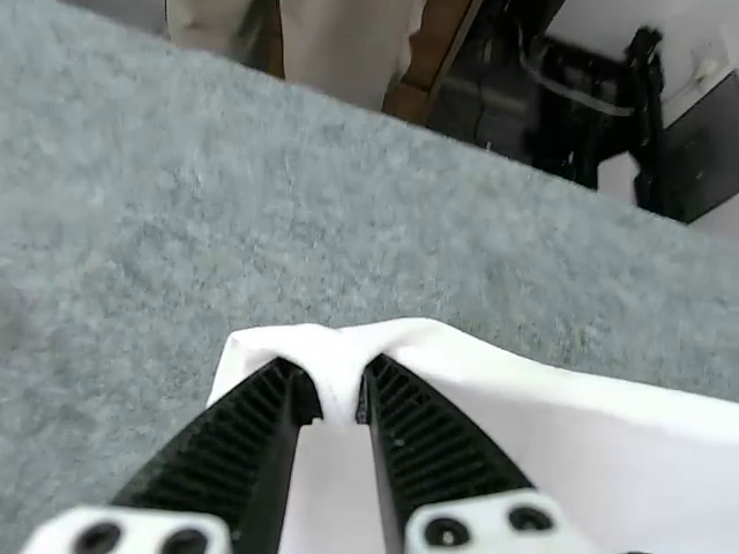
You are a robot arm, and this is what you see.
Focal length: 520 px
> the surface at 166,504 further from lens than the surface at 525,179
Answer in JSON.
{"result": false}
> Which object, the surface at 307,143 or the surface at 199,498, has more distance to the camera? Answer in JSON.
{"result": "surface at 307,143"}
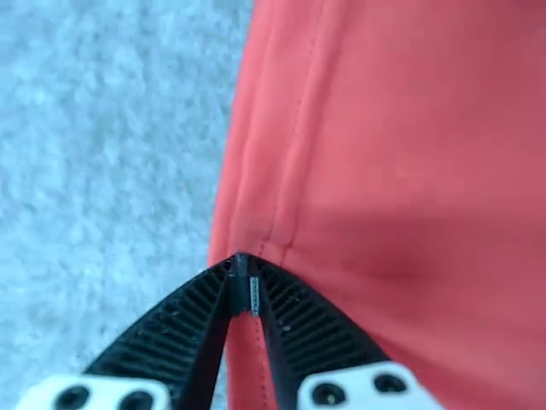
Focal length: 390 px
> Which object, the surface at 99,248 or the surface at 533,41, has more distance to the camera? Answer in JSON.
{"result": "surface at 99,248"}
